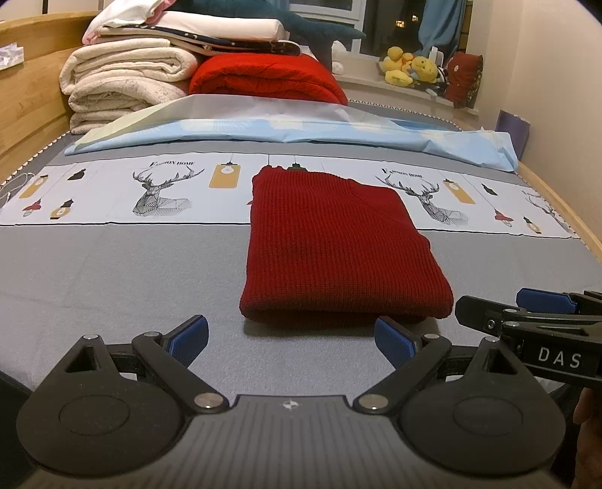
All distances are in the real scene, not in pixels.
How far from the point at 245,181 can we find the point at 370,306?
422 mm

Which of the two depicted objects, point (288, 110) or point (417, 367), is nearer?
point (417, 367)

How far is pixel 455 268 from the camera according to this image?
17.36 inches

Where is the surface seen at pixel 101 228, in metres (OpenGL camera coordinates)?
(-0.366, 0.045, -0.446)

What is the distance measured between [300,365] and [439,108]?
169.3 centimetres

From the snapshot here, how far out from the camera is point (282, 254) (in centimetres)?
31.9

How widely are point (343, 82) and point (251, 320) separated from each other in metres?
1.422

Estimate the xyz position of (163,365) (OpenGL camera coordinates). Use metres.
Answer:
(-0.039, -0.034, -0.074)

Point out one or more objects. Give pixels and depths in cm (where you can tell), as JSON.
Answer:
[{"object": "light blue cover", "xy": [301, 131], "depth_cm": 84.8}, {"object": "dark red knitted sweater", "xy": [338, 252], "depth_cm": 32.3}, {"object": "deer-printed sheet band", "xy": [162, 192]}, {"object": "bed", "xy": [112, 278], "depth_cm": 36.4}]

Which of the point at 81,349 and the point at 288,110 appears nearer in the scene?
the point at 81,349

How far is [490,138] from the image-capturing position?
3.050 feet

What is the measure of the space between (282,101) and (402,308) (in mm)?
852

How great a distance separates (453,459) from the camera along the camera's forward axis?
37mm

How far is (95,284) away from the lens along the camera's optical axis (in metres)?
0.351

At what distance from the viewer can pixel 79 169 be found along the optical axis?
2.071ft

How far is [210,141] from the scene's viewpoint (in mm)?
774

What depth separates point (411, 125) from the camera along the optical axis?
109.3 cm

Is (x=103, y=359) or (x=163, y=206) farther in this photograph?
(x=163, y=206)
